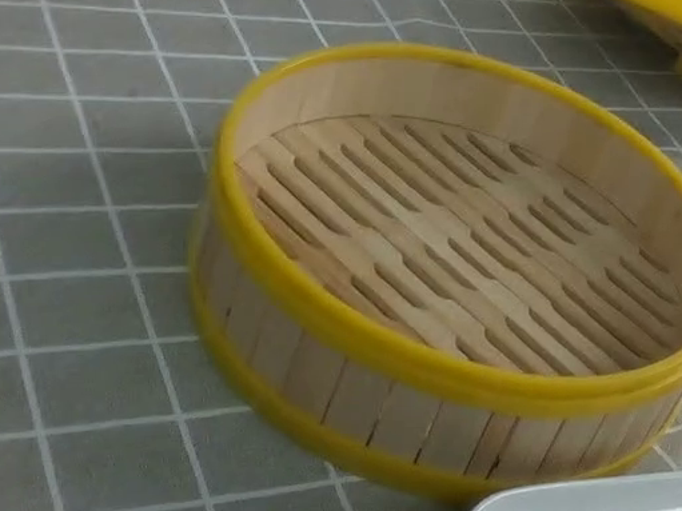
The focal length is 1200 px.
- camera range to the spot at (190, 384): 46.0cm
- foreground pick, the spot at (76, 198) vs the spot at (366, 399): the spot at (366, 399)
- range to the spot at (433, 179): 54.9cm
- range to the spot at (47, 34): 61.8cm
- distance from camera to the spot at (417, 290): 48.6cm
